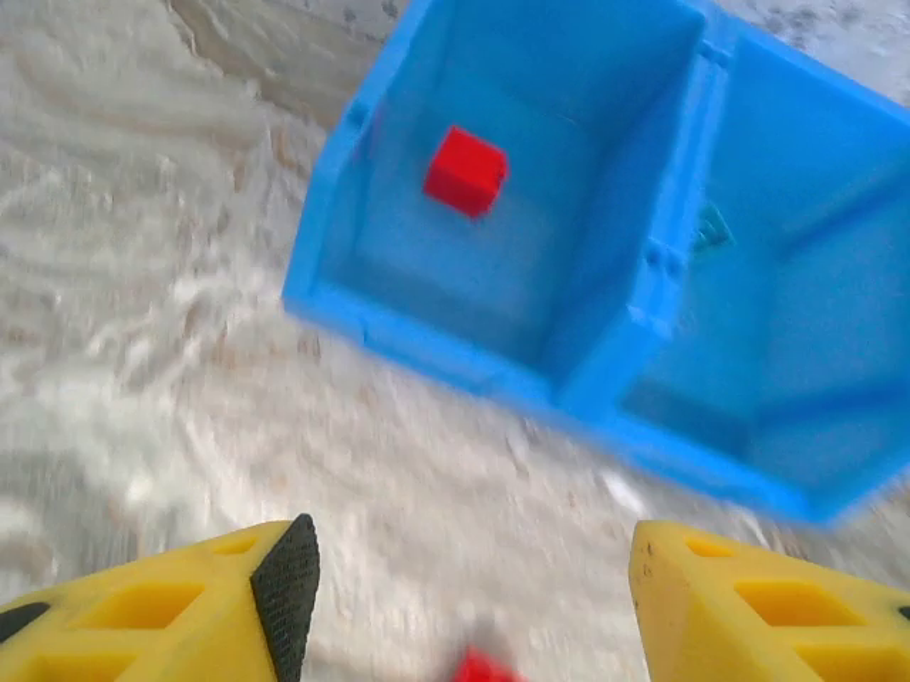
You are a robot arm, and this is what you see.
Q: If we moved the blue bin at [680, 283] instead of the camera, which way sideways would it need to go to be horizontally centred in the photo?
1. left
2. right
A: 1. left
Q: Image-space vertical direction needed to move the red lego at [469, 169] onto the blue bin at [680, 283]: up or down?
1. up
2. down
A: 2. down
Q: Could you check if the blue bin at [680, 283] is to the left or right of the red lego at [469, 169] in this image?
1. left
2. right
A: 2. right
